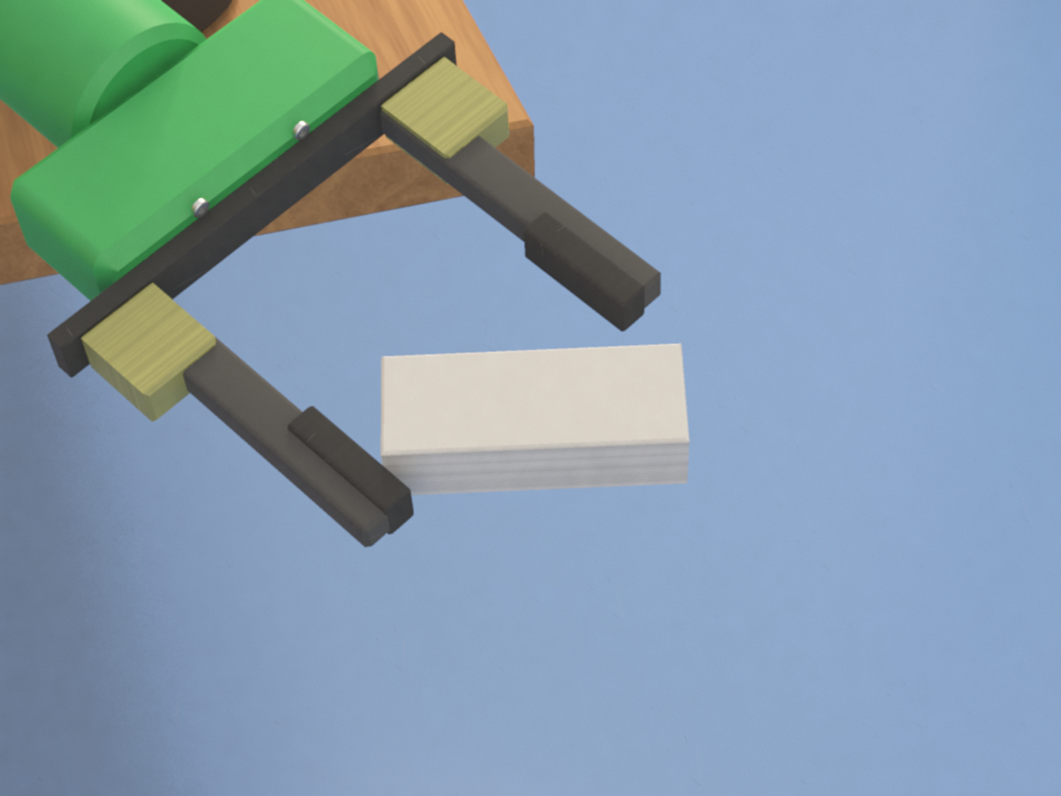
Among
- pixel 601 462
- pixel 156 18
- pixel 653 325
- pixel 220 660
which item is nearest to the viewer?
pixel 601 462

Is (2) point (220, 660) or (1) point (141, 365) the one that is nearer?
(1) point (141, 365)

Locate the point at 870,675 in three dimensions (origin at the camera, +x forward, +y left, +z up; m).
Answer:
(1.646, -0.246, -0.201)

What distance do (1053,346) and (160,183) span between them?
4.807ft

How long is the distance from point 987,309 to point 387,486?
1511 millimetres

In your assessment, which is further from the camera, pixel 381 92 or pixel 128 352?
pixel 381 92

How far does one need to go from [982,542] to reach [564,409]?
127.0cm

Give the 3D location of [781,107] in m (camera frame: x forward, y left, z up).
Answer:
(2.219, -0.245, 0.283)

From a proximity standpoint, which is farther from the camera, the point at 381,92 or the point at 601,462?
the point at 381,92

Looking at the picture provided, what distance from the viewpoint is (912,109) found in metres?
2.21

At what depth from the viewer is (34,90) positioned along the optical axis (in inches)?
23.19

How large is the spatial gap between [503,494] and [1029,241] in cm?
57.2

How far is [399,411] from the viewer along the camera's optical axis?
532 millimetres

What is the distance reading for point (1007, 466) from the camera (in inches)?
71.47

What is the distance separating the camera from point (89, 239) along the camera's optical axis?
558mm

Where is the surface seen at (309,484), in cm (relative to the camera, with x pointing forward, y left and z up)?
(52.9, 5.1, -2.0)

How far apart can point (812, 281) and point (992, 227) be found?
18.6cm

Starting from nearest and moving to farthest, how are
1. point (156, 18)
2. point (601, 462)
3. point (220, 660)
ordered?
point (601, 462)
point (156, 18)
point (220, 660)

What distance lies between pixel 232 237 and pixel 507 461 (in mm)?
100

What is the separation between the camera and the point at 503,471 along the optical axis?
534 millimetres

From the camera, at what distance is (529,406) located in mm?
531

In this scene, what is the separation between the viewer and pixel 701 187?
211.7 cm

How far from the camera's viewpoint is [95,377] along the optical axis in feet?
6.30
